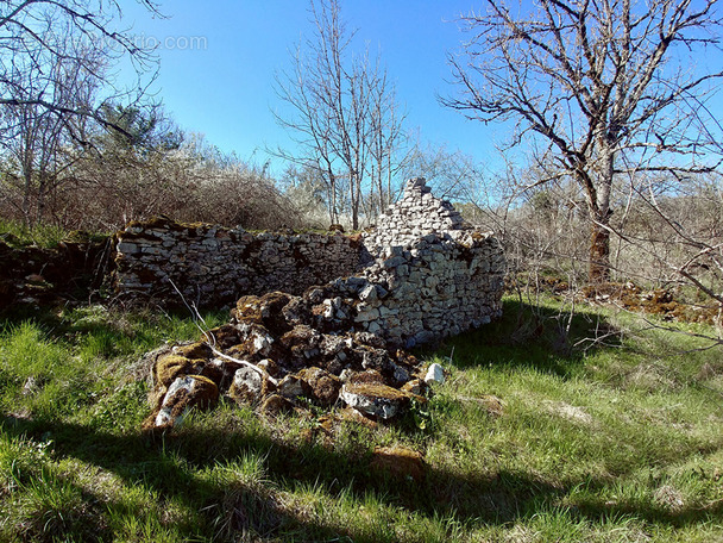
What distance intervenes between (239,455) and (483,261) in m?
5.64

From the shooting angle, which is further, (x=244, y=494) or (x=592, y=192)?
(x=592, y=192)

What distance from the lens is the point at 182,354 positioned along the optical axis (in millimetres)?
3471

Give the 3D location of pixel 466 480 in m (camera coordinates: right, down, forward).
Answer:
(0.80, 1.59, 2.57)

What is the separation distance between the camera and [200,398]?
9.32 ft

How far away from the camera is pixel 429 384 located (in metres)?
3.93

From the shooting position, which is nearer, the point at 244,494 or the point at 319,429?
the point at 244,494

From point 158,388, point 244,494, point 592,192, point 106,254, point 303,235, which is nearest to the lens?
point 244,494

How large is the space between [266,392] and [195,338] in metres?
1.94

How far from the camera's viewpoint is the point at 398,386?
12.3ft

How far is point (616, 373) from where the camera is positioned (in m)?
4.84

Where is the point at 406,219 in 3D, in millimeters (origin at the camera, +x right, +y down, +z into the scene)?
(1210, -1404, 9148)

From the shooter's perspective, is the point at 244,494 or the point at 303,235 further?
the point at 303,235

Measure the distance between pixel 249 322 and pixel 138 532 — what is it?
2387 millimetres

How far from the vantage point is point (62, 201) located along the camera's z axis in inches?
310

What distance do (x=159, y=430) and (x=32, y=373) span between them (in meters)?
1.81

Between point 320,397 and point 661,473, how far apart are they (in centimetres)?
294

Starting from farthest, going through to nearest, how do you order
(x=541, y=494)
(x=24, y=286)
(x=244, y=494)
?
1. (x=24, y=286)
2. (x=541, y=494)
3. (x=244, y=494)

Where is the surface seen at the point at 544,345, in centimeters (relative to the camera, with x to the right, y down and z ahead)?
(316, 129, 584)

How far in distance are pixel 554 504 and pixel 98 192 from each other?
981 centimetres

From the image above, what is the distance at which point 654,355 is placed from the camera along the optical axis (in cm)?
549

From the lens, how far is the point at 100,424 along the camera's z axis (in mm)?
2754

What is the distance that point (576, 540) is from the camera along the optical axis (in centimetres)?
202
